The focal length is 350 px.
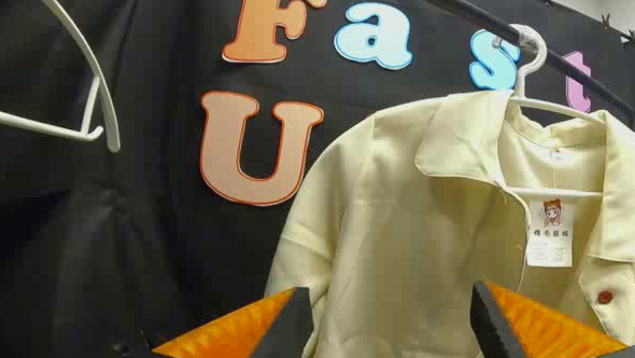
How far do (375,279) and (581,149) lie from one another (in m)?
0.242

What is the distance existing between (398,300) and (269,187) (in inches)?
24.48

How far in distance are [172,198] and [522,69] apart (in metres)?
0.889

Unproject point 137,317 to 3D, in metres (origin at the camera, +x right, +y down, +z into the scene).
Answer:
(-0.551, 0.473, 0.841)

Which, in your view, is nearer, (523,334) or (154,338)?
(523,334)

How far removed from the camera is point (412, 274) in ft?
0.943

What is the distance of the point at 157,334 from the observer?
0.873 metres

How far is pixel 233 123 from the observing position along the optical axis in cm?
87.8

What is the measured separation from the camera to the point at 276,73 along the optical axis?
0.880 m

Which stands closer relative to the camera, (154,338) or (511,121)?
(511,121)

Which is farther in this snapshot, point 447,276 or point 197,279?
point 197,279

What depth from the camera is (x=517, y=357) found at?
79mm

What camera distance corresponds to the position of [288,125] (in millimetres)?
873

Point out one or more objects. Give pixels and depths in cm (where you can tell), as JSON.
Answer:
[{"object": "empty white hanger", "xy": [27, 31]}, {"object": "cream shirt", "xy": [414, 258], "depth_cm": 28.8}]

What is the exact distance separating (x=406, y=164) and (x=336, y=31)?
72.0 centimetres

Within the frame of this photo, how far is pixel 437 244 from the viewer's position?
0.923 feet

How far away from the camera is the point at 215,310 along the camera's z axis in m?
0.915

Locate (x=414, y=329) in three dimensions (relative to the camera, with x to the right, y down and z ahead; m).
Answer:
(0.081, 0.161, 0.284)
